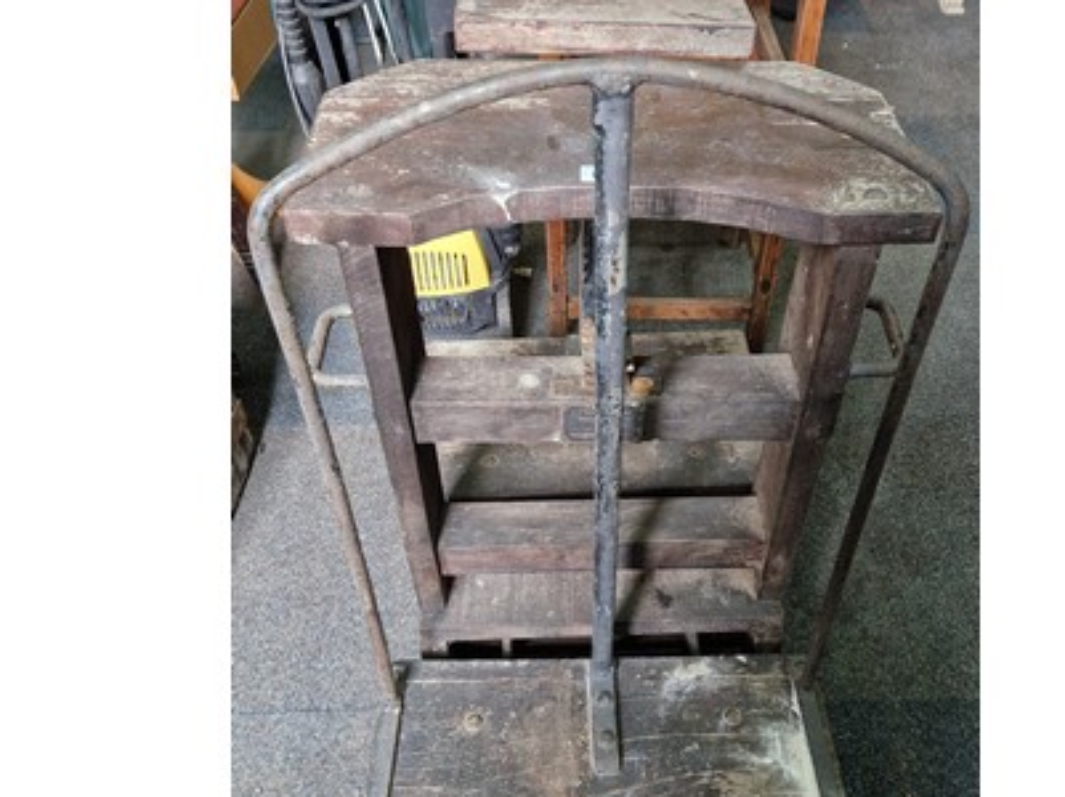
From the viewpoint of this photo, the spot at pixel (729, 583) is 1.48 meters away.
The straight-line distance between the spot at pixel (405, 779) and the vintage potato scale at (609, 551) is 0.34 meters.
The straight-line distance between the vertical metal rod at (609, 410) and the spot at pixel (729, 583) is 0.45 meters.
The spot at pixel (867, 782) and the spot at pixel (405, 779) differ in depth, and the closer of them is the spot at pixel (405, 779).
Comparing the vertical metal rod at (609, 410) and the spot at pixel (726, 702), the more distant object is the spot at pixel (726, 702).
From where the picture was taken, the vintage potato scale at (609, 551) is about 1.22 meters away.
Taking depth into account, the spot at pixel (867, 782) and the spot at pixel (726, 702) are 0.27 meters apart.
